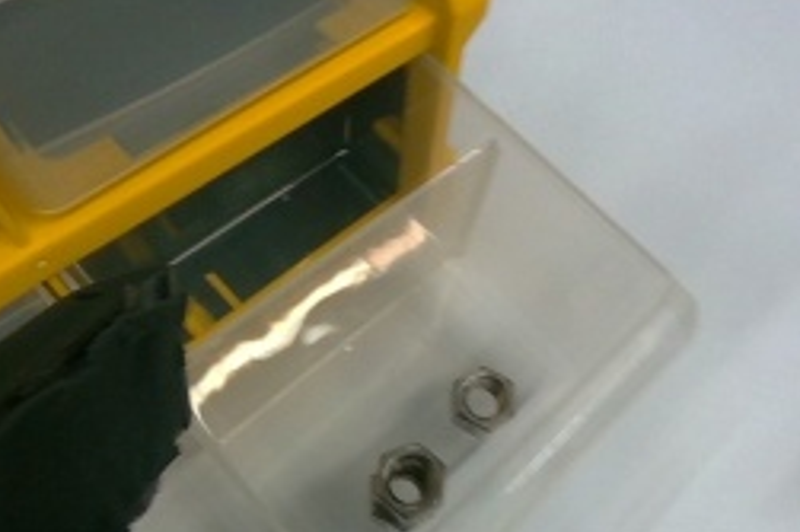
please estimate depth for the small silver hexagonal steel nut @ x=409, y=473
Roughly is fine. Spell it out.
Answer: Twenty-three centimetres
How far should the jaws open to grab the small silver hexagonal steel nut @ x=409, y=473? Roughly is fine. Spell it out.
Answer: Two centimetres
